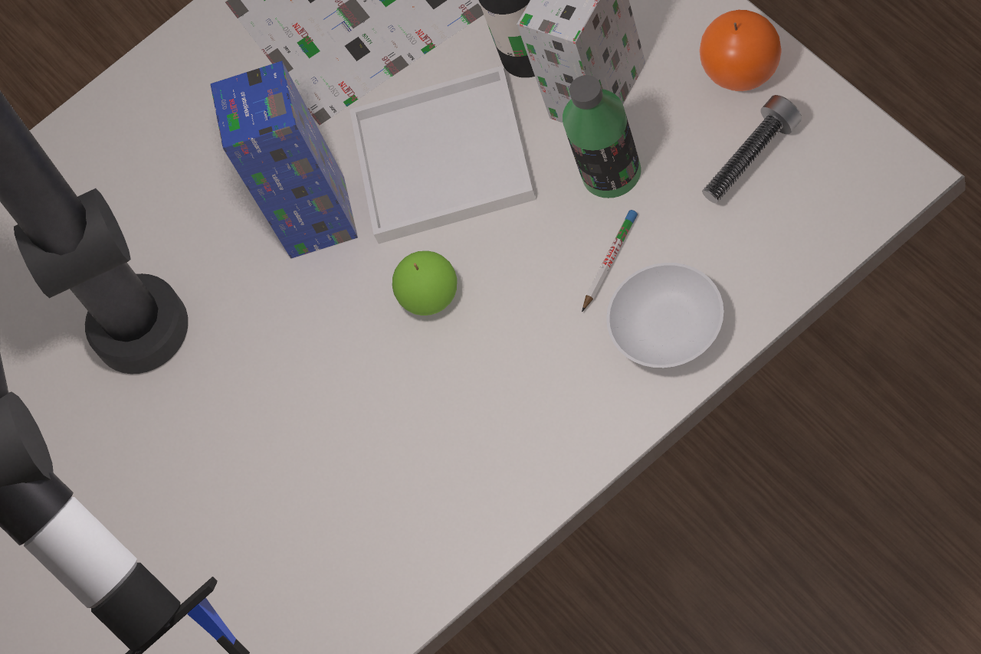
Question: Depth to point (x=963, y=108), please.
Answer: 2.92 metres

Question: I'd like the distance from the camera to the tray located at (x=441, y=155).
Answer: 2.19 metres

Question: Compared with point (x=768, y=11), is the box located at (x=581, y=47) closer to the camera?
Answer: Yes

